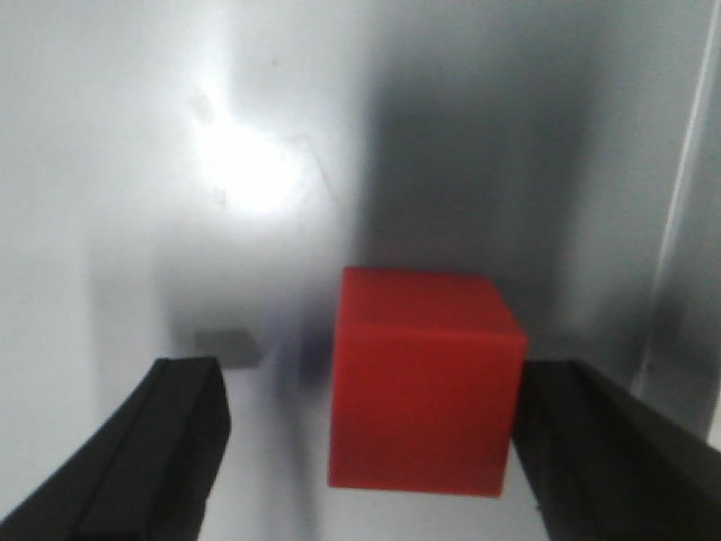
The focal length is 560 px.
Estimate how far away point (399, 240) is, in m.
0.14
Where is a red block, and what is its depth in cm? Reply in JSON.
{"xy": [429, 354], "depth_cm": 10.3}
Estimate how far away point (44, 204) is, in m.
0.14
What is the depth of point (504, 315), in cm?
11.2
